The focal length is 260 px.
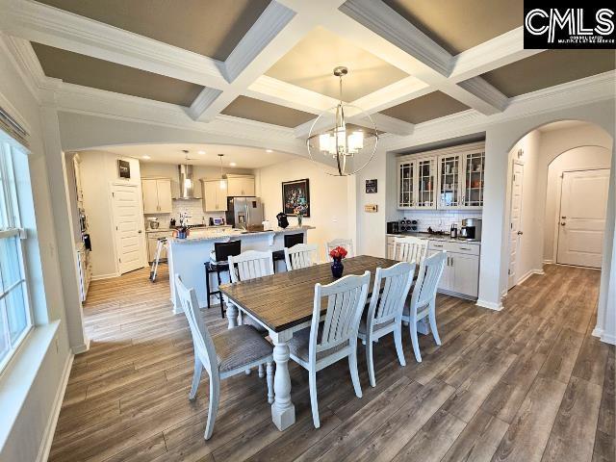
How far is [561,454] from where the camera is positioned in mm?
1532

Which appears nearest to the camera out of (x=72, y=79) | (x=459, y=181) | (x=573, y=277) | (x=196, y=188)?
(x=72, y=79)

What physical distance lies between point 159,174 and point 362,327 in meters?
6.60

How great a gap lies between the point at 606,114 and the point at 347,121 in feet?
8.39

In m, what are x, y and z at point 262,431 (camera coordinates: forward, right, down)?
(1.71, -0.30, 1.30)

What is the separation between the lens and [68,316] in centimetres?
259

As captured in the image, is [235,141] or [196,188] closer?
[235,141]

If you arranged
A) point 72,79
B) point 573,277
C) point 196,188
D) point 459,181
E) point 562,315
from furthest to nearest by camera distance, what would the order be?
point 196,188 → point 573,277 → point 459,181 → point 562,315 → point 72,79

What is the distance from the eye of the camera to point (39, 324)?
2035mm

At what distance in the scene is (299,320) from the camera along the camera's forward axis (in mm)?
1711

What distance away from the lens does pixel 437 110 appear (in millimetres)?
3412

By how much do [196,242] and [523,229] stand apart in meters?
5.20

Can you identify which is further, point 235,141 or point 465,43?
point 235,141

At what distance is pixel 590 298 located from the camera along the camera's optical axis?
12.3ft

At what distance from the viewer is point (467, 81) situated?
247cm

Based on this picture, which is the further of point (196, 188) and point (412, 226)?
point (196, 188)

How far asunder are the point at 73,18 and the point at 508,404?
151 inches

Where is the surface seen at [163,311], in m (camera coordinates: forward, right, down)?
(3.65, -2.00, 1.11)

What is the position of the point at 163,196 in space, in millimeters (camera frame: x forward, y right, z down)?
(6641, -3643, -859)

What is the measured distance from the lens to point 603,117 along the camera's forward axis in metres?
2.62

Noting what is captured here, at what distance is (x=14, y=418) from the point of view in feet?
3.90

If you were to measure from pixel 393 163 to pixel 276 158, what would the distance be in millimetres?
2863

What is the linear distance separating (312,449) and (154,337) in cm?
221
